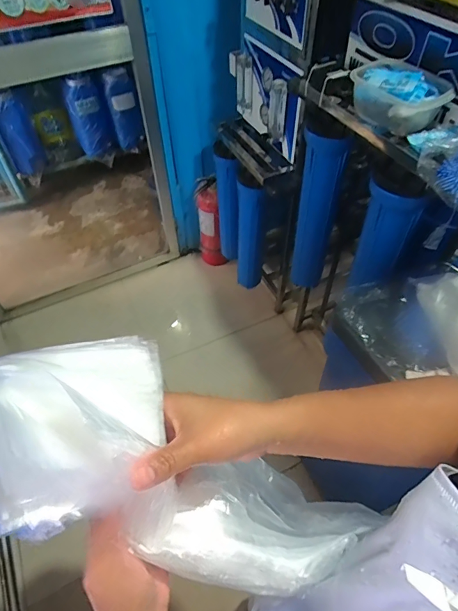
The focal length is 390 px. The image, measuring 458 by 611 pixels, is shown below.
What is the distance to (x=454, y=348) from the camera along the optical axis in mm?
676

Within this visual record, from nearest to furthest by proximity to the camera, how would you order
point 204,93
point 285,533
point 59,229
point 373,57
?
point 285,533, point 373,57, point 204,93, point 59,229

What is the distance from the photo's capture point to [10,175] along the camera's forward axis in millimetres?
2146

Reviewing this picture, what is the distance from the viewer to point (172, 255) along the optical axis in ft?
6.545

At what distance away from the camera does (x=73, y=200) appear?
8.065ft

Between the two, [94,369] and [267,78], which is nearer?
[94,369]

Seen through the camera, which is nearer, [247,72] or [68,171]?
[247,72]

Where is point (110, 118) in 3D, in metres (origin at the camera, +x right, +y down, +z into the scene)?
(-0.665, -1.047, 2.205)

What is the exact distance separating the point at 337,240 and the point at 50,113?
5.861 ft

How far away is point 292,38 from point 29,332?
1.454 meters

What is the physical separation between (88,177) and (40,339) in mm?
1230

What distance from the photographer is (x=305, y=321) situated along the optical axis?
5.734ft

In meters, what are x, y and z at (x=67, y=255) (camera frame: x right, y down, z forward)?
(-0.868, -0.267, 2.111)

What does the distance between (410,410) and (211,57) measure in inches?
54.71

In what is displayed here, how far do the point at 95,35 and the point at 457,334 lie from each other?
1.366 m

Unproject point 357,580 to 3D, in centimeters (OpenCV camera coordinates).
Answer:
(9.5, 20.4, 29.2)

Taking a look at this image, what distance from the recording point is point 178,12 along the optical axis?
123.7cm

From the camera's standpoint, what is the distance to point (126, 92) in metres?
2.156

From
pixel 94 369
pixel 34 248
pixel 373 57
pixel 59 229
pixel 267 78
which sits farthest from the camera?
pixel 59 229

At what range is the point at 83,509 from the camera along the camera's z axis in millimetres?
288

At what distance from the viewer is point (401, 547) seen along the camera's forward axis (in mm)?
263

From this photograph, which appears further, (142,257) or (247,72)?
(142,257)

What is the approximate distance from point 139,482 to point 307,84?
90.1 cm
